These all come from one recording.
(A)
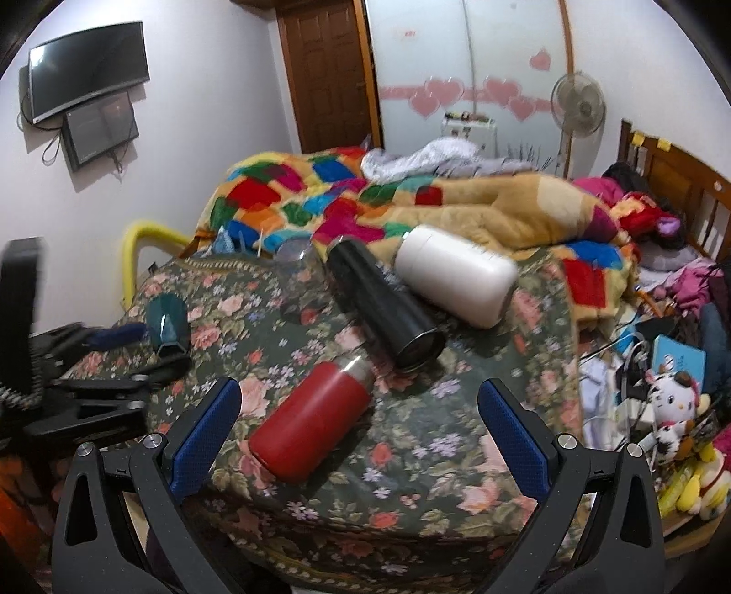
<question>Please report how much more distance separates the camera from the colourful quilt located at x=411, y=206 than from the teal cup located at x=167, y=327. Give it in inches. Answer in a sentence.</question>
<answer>Seen from the camera, the colourful quilt located at x=411, y=206 lies further off than the teal cup located at x=167, y=327 by about 16.9 inches.</answer>
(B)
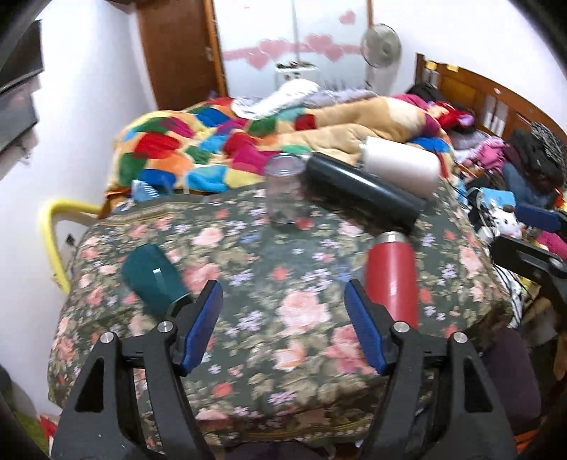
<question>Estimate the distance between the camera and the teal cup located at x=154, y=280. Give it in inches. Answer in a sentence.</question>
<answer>The teal cup located at x=154, y=280 has a depth from the camera of 8.2 inches.</answer>
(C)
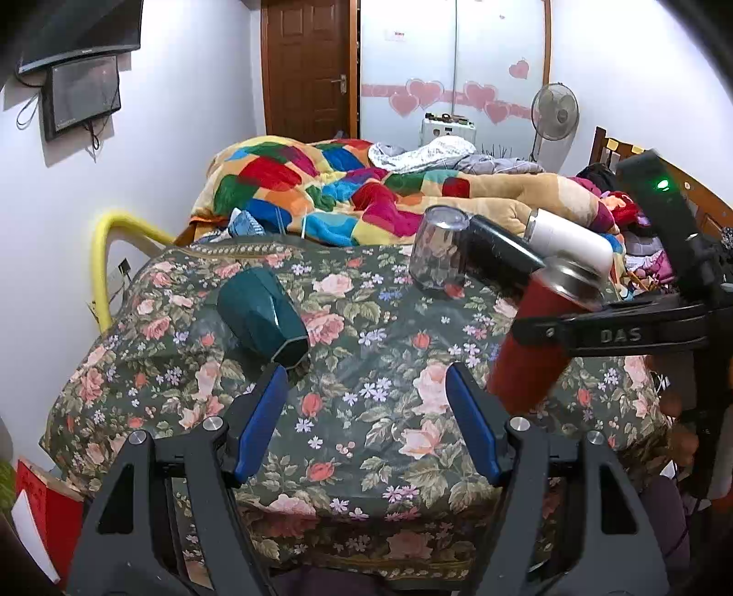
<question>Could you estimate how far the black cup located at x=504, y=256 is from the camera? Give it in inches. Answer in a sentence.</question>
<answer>Seen from the camera, the black cup located at x=504, y=256 lies at a depth of 12.1 inches.</answer>
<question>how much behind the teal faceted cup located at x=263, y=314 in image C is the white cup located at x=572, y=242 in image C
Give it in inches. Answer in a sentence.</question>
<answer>Taking the teal faceted cup located at x=263, y=314 in image C as the reference, the white cup located at x=572, y=242 in image C is farther away by 2.6 inches.</answer>
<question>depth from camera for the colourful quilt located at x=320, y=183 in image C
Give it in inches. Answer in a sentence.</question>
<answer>Relative to the camera, the colourful quilt located at x=320, y=183 in image C sits at a depth of 32.0 inches.</answer>
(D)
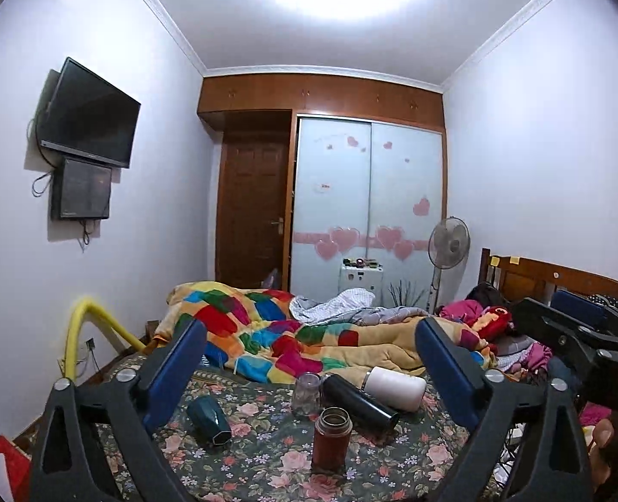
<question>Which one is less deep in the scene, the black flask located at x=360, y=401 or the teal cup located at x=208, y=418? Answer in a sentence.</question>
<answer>Of the black flask located at x=360, y=401 and the teal cup located at x=208, y=418, the shallower in depth is the teal cup.</answer>
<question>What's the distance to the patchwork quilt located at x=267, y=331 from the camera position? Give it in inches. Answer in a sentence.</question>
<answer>The patchwork quilt located at x=267, y=331 has a depth from the camera of 42.9 inches.</answer>
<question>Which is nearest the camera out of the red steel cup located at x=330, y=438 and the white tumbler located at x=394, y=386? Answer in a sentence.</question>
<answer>In the comparison between the red steel cup located at x=330, y=438 and the white tumbler located at x=394, y=386, the closer to the camera is the red steel cup.</answer>
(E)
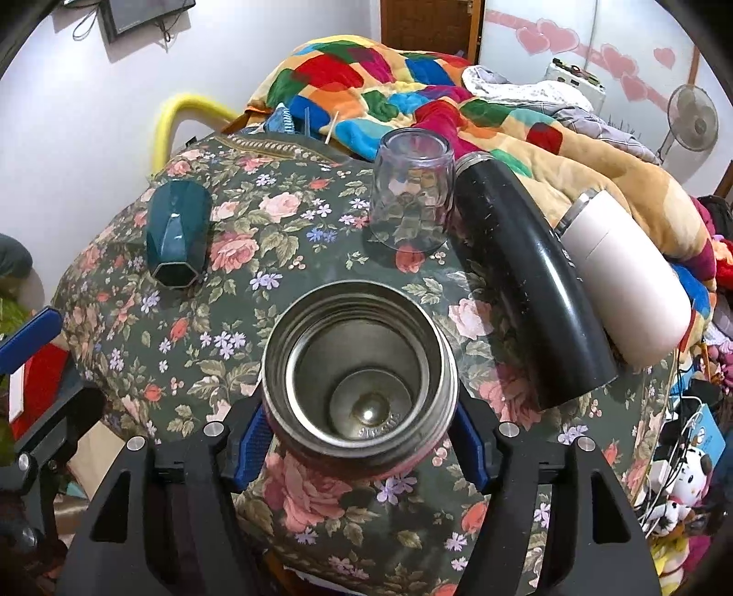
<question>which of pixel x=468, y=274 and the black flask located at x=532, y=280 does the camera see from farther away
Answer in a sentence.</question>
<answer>In this photo, of pixel x=468, y=274 and the black flask located at x=532, y=280, the more distant one is pixel x=468, y=274.</answer>
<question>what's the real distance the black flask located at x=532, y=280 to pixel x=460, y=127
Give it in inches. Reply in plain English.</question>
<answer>Straight-line distance, the black flask located at x=532, y=280 to pixel x=460, y=127: 18.7 inches.</answer>
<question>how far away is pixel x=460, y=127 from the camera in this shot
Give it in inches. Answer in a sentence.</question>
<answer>The estimated depth of pixel x=460, y=127 from the camera is 18.3 inches.</answer>
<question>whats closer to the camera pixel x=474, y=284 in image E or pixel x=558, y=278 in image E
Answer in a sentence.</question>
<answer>From the camera's viewpoint, the closer of pixel x=474, y=284 in image E and pixel x=558, y=278 in image E is pixel x=558, y=278 in image E.</answer>
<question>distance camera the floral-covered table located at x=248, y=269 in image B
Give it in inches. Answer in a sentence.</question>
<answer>The floral-covered table located at x=248, y=269 in image B lies at roughly 10.8 inches from the camera.</answer>
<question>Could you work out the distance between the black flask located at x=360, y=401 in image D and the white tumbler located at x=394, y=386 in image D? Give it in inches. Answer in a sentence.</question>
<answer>The segment joining the black flask located at x=360, y=401 in image D and the white tumbler located at x=394, y=386 in image D has a length of 3.3 inches.</answer>
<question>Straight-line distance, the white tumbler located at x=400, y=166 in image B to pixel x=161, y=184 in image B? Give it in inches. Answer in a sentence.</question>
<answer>From the white tumbler located at x=400, y=166 in image B to pixel x=161, y=184 in image B it is 22.2 inches.</answer>
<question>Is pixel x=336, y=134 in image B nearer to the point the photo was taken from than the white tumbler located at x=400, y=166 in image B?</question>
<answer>no</answer>
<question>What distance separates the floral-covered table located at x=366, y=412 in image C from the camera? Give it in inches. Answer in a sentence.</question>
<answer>The camera sees the floral-covered table located at x=366, y=412 in image C at a depth of 8.8 inches.</answer>
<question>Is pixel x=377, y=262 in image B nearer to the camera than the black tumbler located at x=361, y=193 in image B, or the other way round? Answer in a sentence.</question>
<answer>Between the black tumbler located at x=361, y=193 in image B and pixel x=377, y=262 in image B, the lens is nearest to pixel x=377, y=262 in image B.</answer>
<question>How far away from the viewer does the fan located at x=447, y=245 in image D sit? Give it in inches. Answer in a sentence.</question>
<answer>The fan located at x=447, y=245 in image D sits 73.5 inches from the camera.</answer>
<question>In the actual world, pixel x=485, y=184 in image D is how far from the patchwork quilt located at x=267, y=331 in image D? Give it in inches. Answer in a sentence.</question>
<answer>The distance from pixel x=485, y=184 in image D to the patchwork quilt located at x=267, y=331 in image D is 72.9 inches.</answer>
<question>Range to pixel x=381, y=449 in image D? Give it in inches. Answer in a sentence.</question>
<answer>Along the camera's viewing axis, pixel x=381, y=449 in image D is 15.2 inches out.</answer>
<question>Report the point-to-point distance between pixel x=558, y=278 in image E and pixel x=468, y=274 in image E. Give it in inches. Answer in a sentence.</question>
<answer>The distance from pixel x=558, y=278 in image E to pixel x=468, y=274 in image E is 3.2 inches.</answer>
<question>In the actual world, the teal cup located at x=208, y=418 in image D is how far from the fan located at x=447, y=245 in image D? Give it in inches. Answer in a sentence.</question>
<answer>The distance separating the teal cup located at x=208, y=418 in image D and the fan located at x=447, y=245 in image D is roughly 78.0 inches.</answer>
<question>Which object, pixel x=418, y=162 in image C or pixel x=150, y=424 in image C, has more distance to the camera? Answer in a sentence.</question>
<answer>Checking pixel x=418, y=162 in image C against pixel x=150, y=424 in image C, the farther from the camera turns out to be pixel x=418, y=162 in image C.</answer>
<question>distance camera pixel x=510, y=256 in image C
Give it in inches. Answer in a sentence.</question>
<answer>Pixel x=510, y=256 in image C has a depth from the camera of 11.9 inches.</answer>
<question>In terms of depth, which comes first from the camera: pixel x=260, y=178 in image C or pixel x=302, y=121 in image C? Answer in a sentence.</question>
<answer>In the depth comparison of pixel x=260, y=178 in image C and pixel x=302, y=121 in image C, the closer one is pixel x=260, y=178 in image C.</answer>
